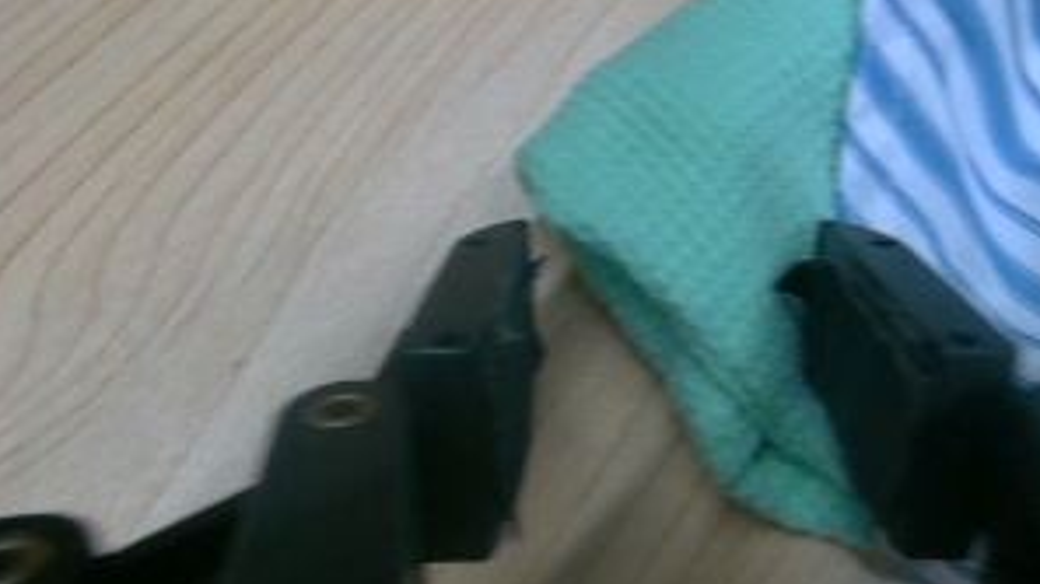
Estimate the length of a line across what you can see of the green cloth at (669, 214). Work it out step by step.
Physical size ≈ 3.9 cm
Opposite edges: (541, 215), (831, 213)
Size in pixels = √((831 - 541)² + (215 - 213)²) = 290 px
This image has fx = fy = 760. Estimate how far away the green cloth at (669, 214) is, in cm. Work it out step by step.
Depth = focal length · physical size / size in pixels = 760 · 3.9 / 290 = 10.2 cm
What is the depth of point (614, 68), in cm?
10.6
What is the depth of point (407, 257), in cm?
11.5
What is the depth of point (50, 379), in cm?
10.7
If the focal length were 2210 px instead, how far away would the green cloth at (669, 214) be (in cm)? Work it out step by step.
Depth = focal length · physical size / size in pixels = 2210 · 3.9 / 290 = 29.7 cm
